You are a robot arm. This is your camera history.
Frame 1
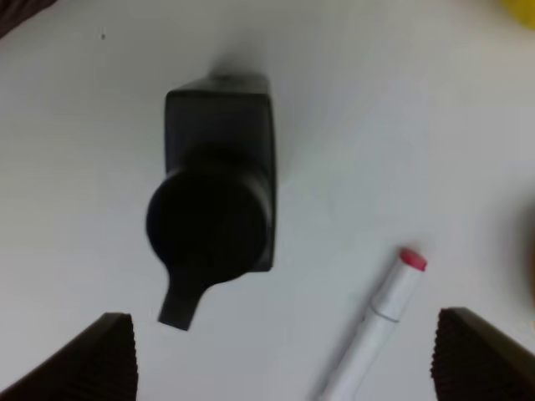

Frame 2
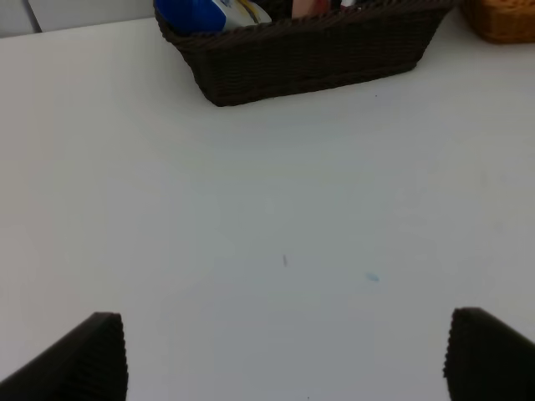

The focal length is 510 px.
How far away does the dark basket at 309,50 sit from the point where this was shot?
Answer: That's 486 millimetres.
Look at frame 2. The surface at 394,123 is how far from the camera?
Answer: Around 514 millimetres.
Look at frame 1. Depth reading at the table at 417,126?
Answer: Approximately 254 millimetres.
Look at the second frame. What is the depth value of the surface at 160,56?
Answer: Looks like 576 millimetres.
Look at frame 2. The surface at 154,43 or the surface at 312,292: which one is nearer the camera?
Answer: The surface at 312,292, it seems.
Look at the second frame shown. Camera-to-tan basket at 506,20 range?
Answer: Around 534 millimetres.
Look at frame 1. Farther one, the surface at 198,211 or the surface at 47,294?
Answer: The surface at 47,294 is further.
